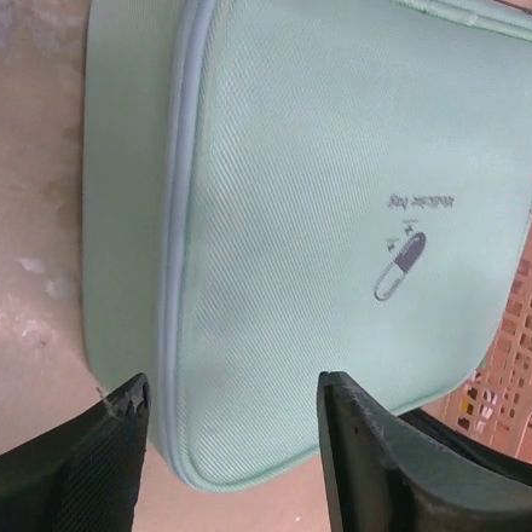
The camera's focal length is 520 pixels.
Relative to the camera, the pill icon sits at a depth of 261 millimeters.
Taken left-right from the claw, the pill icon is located 77 millimeters right.
